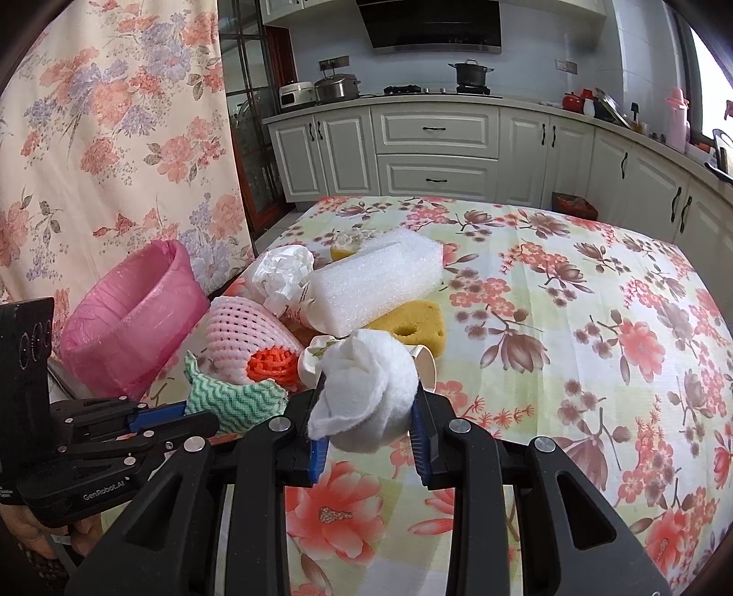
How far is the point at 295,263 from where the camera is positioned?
0.244 meters

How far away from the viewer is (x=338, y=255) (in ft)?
1.128

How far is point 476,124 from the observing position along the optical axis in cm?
123.0

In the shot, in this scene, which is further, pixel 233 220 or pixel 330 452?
pixel 233 220

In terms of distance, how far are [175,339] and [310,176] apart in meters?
1.771

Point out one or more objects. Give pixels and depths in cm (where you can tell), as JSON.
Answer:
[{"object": "table", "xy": [573, 321], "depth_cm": 23.6}, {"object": "bin", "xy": [133, 317], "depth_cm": 22.4}, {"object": "crumpled white tissue", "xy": [367, 385], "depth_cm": 8.7}, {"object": "flowered curtain", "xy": [106, 138]}]

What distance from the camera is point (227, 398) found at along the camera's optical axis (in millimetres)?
156

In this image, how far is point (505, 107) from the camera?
3.611ft

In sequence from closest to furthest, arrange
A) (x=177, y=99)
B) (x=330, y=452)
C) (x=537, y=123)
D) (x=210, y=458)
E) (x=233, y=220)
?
1. (x=210, y=458)
2. (x=330, y=452)
3. (x=177, y=99)
4. (x=233, y=220)
5. (x=537, y=123)

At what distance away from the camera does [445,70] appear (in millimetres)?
1398

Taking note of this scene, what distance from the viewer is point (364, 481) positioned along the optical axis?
0.546 feet

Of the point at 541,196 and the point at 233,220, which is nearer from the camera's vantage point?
the point at 233,220

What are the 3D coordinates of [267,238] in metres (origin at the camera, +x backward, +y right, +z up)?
(-1.849, -0.700, 0.453)

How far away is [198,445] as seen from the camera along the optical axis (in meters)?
0.063

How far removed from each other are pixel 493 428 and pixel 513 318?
0.119 metres

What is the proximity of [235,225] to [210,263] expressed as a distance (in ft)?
0.419

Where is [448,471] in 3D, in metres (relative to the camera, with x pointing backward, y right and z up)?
(-0.065, 0.022, -0.046)
